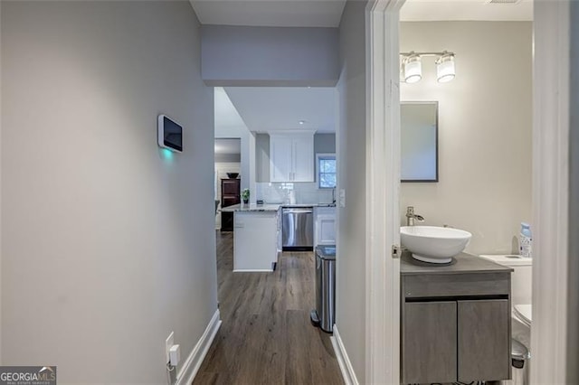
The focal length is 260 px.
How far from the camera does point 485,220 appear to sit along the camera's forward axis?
1890 millimetres

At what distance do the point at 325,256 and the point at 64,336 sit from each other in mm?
1794

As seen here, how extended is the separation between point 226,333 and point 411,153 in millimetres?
2064

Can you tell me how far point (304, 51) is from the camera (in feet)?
6.42

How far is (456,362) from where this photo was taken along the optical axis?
4.43ft

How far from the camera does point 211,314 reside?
2.13m

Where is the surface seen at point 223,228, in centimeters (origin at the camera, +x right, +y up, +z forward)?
(-208, -112, 814)

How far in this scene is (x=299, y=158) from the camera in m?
5.50

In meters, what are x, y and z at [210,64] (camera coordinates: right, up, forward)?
(-0.59, 0.95, 1.93)

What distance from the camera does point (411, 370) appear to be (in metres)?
1.34

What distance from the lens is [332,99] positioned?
11.1 feet

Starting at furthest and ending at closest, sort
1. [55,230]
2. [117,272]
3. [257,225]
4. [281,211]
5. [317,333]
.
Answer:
[281,211], [257,225], [317,333], [117,272], [55,230]

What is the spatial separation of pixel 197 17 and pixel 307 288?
2.89m

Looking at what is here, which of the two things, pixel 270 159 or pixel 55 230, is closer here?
pixel 55 230

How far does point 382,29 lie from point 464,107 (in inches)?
43.2

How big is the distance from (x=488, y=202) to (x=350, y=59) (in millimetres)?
1427

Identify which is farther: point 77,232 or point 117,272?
point 117,272

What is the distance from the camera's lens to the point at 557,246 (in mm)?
464

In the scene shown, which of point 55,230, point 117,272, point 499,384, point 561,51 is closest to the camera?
point 561,51

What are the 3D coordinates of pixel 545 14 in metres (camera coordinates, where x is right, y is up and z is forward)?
(0.46, 0.32, 0.47)

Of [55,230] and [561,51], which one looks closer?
[561,51]

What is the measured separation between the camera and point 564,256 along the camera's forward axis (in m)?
0.46

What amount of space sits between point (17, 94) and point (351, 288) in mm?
1663
